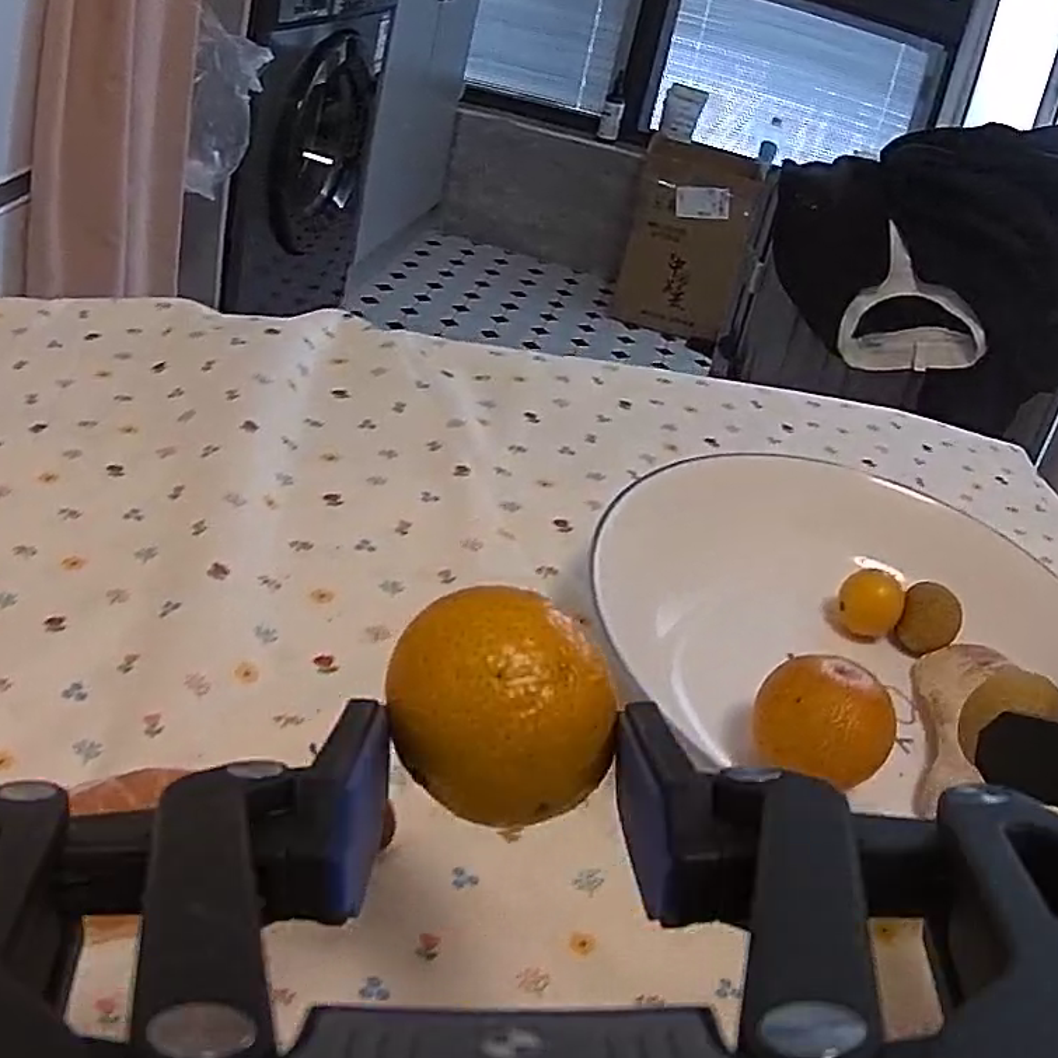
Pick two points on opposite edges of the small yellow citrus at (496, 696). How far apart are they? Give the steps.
True span ≈ 3.5 cm
Opposite edges: (462, 591), (538, 821)
Apparent span = √((538 − 462)² + (821 − 591)²) = 242 px
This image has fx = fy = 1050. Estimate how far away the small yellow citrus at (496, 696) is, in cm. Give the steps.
Depth = focal length × true span / apparent span = 1050 × 3.5 / 242 = 15.2 cm
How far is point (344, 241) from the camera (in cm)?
211.0
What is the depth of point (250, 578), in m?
0.328
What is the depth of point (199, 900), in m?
0.076
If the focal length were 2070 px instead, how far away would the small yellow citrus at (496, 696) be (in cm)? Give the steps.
Depth = focal length × true span / apparent span = 2070 × 3.5 / 242 = 29.9 cm
